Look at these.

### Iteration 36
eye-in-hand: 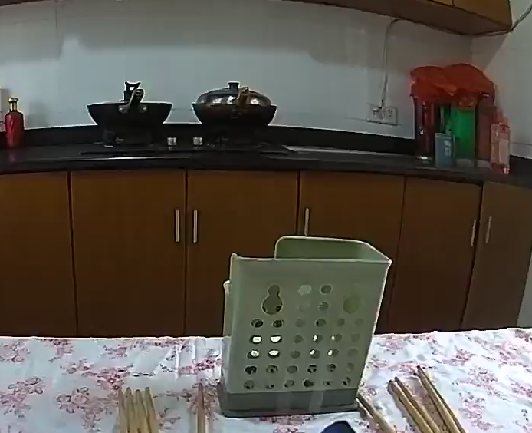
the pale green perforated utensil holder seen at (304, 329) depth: 366 millimeters

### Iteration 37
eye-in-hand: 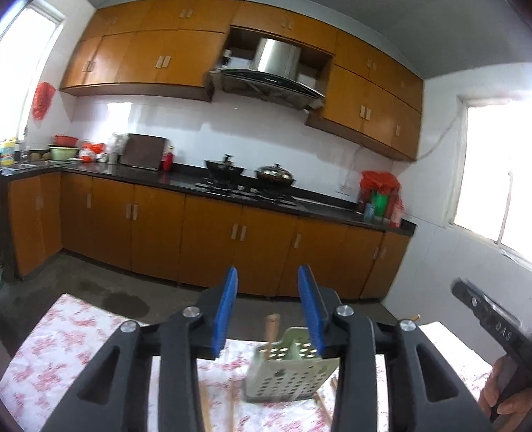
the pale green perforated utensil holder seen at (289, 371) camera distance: 225 millimeters
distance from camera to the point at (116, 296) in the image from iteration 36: 1476 millimeters

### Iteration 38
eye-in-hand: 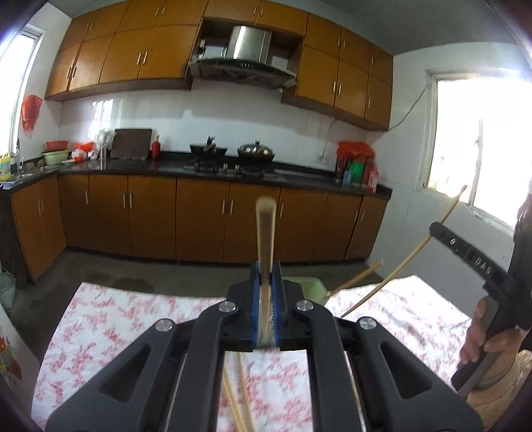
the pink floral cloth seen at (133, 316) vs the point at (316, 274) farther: the point at (316, 274)
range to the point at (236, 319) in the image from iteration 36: 353 millimeters

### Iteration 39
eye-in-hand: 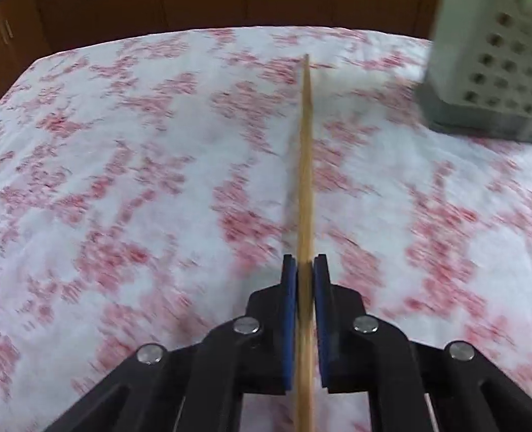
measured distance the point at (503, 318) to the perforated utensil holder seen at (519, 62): 143 millimeters
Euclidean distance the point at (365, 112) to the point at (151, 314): 168 millimeters
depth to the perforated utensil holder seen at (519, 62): 118 millimeters
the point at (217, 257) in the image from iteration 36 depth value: 1535 millimeters
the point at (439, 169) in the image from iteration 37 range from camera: 1393 millimeters
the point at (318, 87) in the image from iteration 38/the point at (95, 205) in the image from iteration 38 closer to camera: the point at (95, 205) in the image from iteration 38
